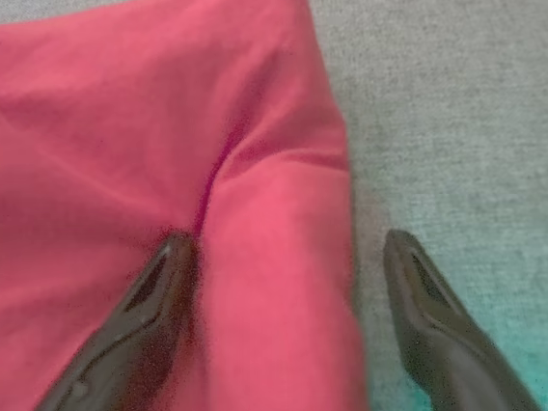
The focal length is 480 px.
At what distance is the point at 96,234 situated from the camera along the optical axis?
9.6cm

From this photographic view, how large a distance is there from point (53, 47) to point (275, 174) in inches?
2.37

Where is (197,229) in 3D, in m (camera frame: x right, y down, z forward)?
(-0.017, 0.005, 0.104)

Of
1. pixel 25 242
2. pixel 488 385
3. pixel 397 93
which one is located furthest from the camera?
pixel 397 93

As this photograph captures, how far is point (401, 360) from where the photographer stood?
88 mm

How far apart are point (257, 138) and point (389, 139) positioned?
0.035 meters

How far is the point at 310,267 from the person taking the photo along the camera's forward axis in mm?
82

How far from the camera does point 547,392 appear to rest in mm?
82

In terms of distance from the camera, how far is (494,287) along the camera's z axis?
93 millimetres

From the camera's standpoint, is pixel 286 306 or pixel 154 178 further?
pixel 154 178

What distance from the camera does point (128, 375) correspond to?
74 millimetres

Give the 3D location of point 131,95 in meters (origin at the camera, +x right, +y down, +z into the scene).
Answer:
(-0.030, -0.023, 0.100)

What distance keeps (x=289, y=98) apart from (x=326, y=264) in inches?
1.46

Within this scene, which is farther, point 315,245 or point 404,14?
point 404,14

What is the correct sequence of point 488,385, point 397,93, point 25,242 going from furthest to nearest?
1. point 397,93
2. point 25,242
3. point 488,385

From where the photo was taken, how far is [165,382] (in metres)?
0.087

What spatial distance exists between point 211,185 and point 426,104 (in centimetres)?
5.8

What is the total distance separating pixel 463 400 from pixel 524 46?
96 mm

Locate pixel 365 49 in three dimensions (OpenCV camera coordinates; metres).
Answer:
(0.026, -0.044, 0.133)

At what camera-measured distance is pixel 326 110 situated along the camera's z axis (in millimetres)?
104

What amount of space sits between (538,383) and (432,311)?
0.93 inches

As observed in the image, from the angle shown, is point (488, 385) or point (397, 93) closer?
point (488, 385)

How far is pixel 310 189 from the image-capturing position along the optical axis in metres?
0.095
